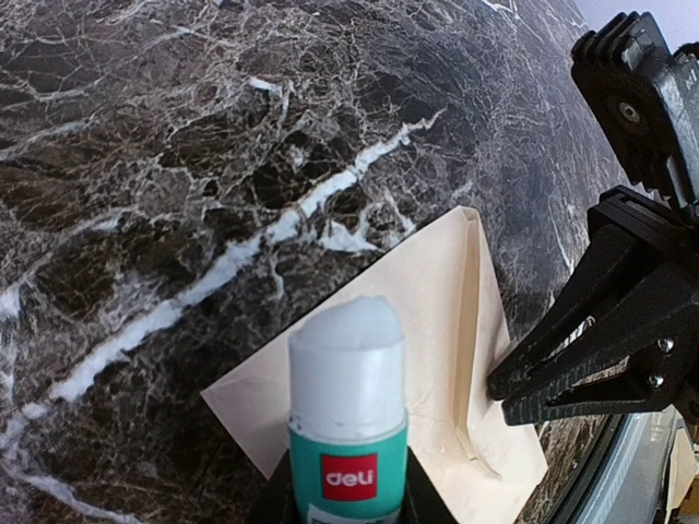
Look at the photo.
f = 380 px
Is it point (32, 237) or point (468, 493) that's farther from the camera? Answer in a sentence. Between point (32, 237) and point (468, 493), the greater distance from the camera belongs to point (468, 493).
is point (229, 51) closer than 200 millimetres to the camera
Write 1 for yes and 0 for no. 1
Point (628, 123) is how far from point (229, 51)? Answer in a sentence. The estimated distance from point (628, 123) to point (229, 51) is 121 millimetres.
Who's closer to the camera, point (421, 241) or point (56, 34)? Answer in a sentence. Of point (56, 34) and point (421, 241), the one nearer the lens is point (56, 34).
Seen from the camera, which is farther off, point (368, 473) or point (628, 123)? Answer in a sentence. Checking point (368, 473) against point (628, 123), the farther from the camera turns out to be point (628, 123).
